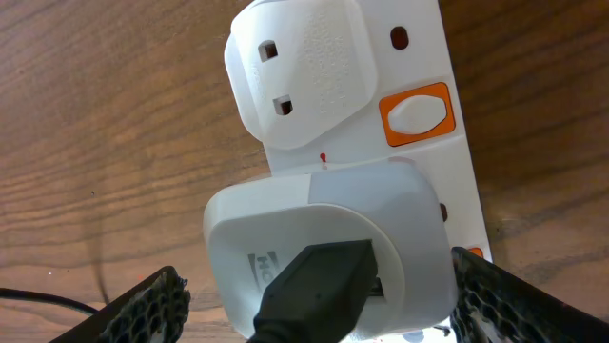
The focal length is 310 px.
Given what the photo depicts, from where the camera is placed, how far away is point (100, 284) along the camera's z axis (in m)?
0.197

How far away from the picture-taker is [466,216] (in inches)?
3.87

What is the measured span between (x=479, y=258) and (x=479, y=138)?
1.95 inches

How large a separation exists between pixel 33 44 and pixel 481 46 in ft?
0.739

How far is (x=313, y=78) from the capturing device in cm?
9.7

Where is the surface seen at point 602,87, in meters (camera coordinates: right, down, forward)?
(0.095, -0.026, 0.097)

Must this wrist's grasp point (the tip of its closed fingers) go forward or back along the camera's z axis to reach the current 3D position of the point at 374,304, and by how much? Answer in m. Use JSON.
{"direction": "back", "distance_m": 0.022}

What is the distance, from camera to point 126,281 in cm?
18.8

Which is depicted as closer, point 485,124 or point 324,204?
point 324,204

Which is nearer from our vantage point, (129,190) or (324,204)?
(324,204)

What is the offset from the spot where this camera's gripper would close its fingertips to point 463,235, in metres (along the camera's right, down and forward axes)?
(0.053, -0.014, 0.004)

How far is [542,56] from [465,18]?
2.8 cm

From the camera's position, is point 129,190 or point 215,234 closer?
point 215,234

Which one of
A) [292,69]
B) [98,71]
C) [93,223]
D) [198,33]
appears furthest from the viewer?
[93,223]

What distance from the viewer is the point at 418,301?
7.2 centimetres

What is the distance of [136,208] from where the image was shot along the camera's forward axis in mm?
173

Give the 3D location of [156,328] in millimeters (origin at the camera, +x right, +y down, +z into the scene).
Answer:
(-37, 40, 78)

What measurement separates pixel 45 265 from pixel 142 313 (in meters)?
0.203

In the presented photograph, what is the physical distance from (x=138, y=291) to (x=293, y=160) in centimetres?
5.9

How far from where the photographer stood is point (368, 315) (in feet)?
0.243

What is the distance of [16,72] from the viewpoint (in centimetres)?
18.2

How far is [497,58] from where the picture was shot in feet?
0.343

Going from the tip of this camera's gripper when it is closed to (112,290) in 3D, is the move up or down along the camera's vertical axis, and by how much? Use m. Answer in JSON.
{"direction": "down", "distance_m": 0.041}

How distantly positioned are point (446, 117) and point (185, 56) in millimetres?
116

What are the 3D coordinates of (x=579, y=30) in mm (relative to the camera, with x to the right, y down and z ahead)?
(87, -44, 96)

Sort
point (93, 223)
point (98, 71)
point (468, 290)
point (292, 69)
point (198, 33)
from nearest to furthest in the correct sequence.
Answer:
point (468, 290), point (292, 69), point (198, 33), point (98, 71), point (93, 223)

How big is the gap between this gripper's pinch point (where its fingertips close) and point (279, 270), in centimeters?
1.9
